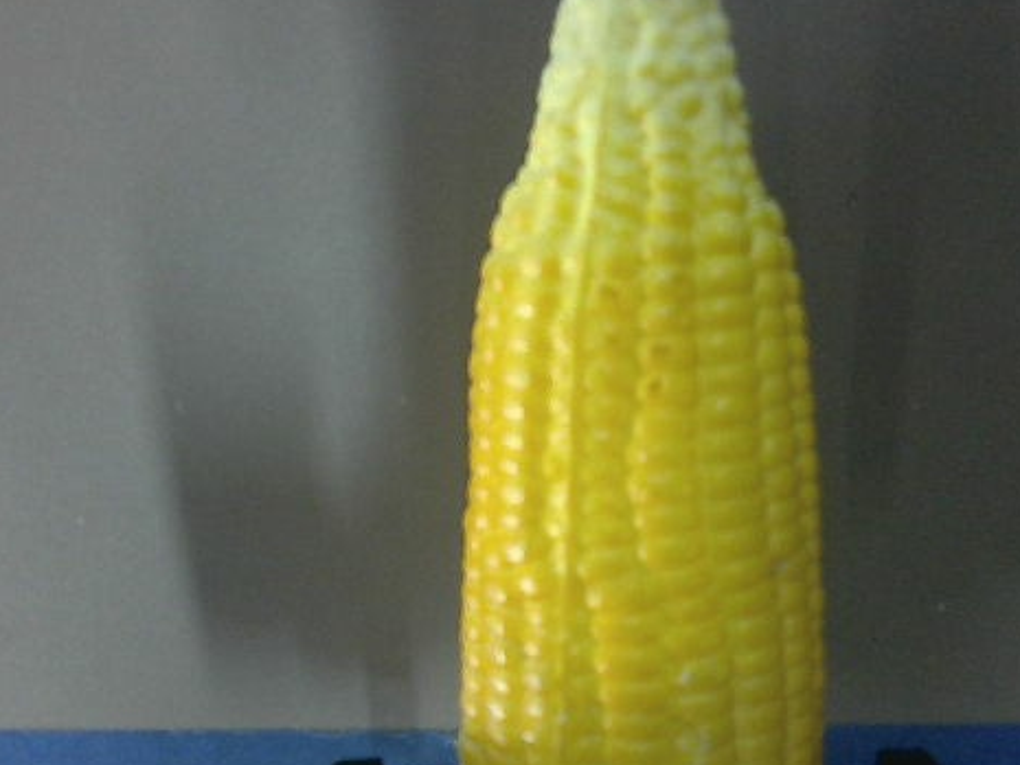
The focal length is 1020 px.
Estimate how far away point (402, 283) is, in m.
0.153
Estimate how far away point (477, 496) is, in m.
0.127
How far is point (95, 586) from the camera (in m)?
0.167
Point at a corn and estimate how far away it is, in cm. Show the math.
Location: (641, 733)
Opposite edges: (470, 434), (812, 434)
Span in the image = 812 - 470 = 342 px
True span ≈ 4.2 cm
Depth = focal length × true span / span in the image = 1020 × 4.2 / 342 = 12.5 cm
